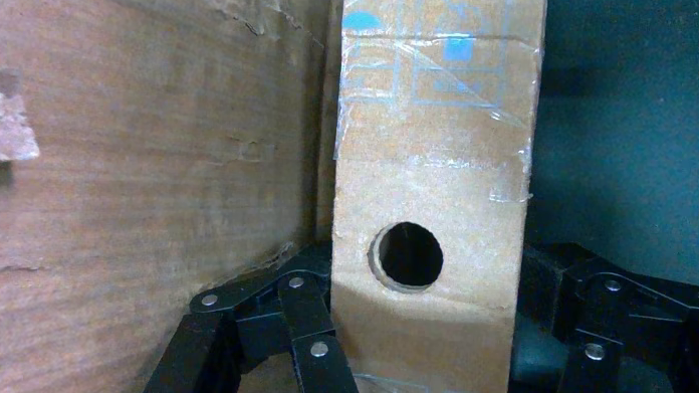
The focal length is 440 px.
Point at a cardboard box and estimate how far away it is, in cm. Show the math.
Pixel: (433, 208)
Edge pixels: (334, 185), (530, 196)
Apparent size = √((530 - 334)² + (196 - 185)²) = 196 px
True size ≈ 5.3 cm
Depth = focal length × true size / apparent size = 440 × 5.3 / 196 = 11.9 cm
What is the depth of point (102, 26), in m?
0.087
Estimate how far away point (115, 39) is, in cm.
8.9
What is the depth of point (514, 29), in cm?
10.9
